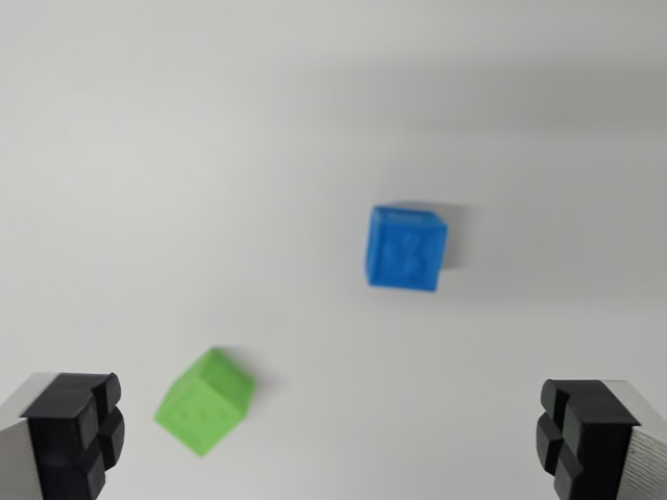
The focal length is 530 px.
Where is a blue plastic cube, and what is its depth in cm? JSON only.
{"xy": [405, 248], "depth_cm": 40.4}
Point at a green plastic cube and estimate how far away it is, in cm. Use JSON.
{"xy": [205, 402], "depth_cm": 43.2}
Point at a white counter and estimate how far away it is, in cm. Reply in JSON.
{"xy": [207, 126], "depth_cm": 42.6}
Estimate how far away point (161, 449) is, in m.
0.501
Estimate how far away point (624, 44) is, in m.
0.416
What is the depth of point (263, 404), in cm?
49.1
